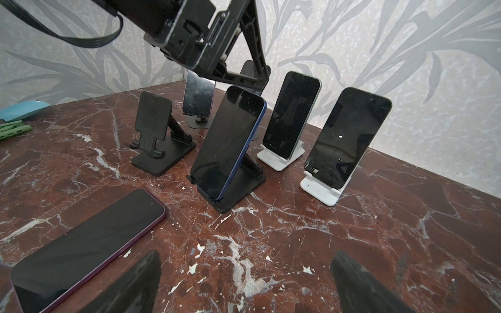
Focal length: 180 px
How far ahead, along the approach direction, is the blue phone located at (x=227, y=143) from the gripper fingers, in centimetres? 16.6 centimetres along the approach axis.
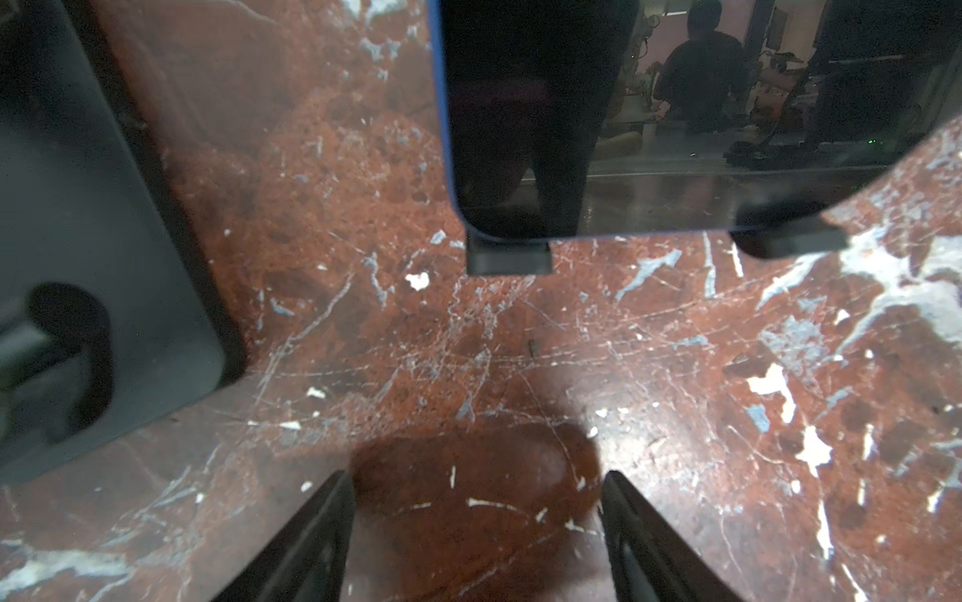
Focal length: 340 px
How far ahead, along the approach direction, is the empty black stand located at (x=103, y=209) from the gripper fingers, in centimetres? 2.5 centimetres along the approach axis.
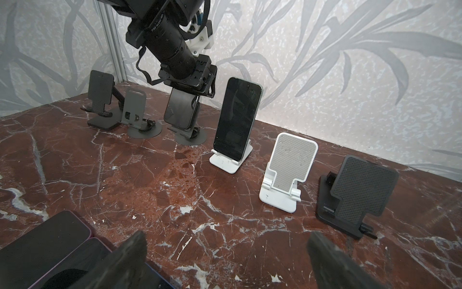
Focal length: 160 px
How far ahead, along the approach direction, is the white stand located at (x=229, y=160) from the gripper fingers, in centimetres? 24.3 centimetres along the approach axis.
